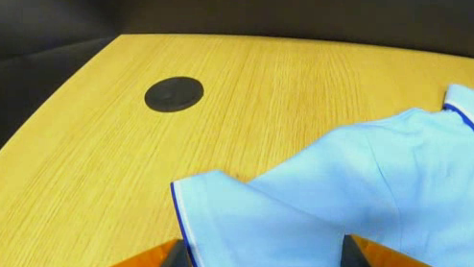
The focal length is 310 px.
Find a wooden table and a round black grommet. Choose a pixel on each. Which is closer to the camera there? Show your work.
Wooden table: pixel (86, 165), depth ≈ 17.3 cm
Round black grommet: pixel (174, 94), depth ≈ 24.2 cm
Compare the depths: 17.3 < 24.2
Closer to the camera: wooden table
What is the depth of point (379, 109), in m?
0.237
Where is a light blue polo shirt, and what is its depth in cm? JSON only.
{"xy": [441, 194], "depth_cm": 16.2}
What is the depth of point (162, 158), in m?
0.185
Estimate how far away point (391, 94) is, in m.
0.254
